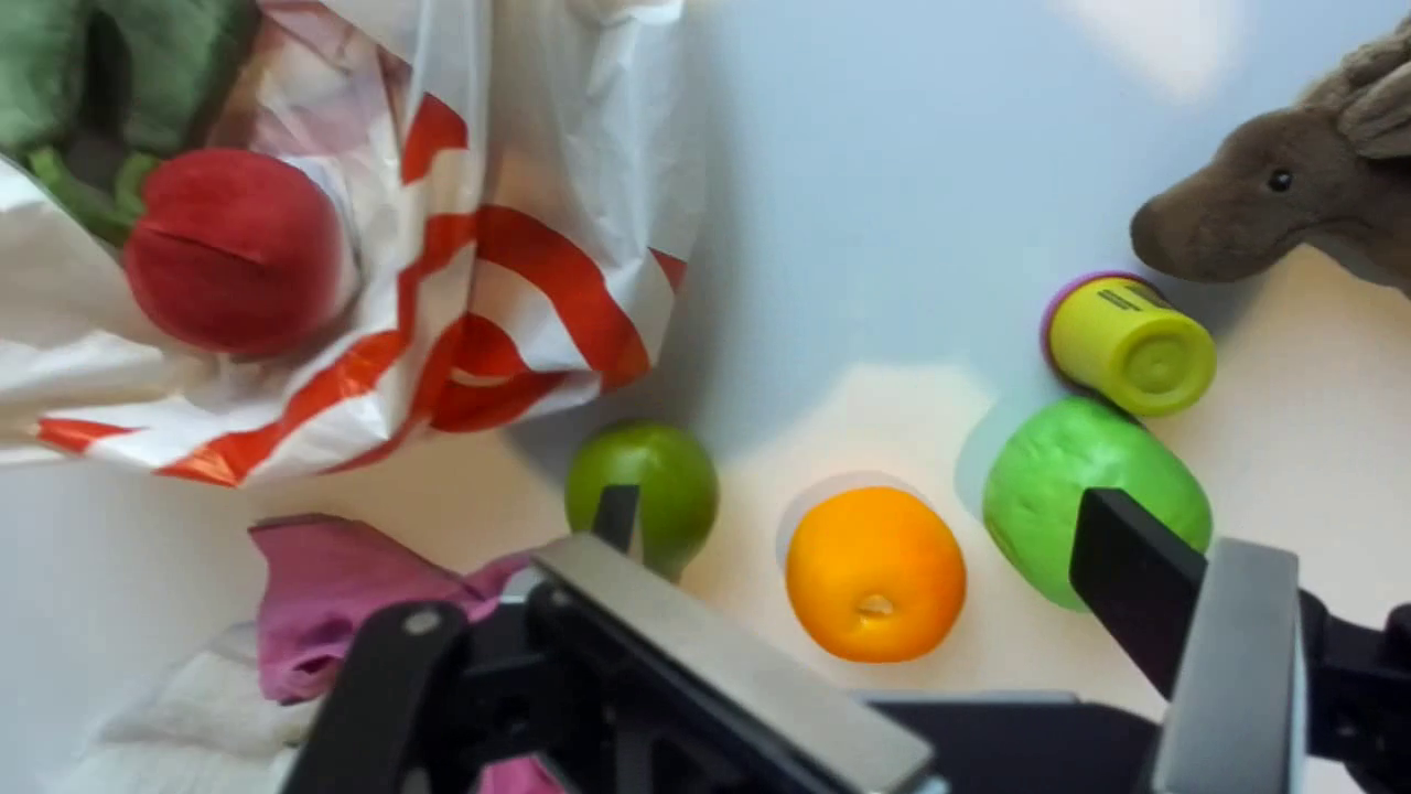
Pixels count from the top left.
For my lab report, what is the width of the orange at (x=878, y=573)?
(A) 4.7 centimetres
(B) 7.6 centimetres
(B) 7.6 centimetres
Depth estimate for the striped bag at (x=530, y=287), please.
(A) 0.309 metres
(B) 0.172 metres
(A) 0.309 metres
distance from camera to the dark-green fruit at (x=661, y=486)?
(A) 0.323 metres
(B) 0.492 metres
(A) 0.323 metres
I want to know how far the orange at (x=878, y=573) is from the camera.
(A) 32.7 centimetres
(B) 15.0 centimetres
(A) 32.7 centimetres
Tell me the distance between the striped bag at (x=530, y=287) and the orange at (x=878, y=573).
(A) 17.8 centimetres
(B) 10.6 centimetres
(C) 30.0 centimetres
(A) 17.8 centimetres
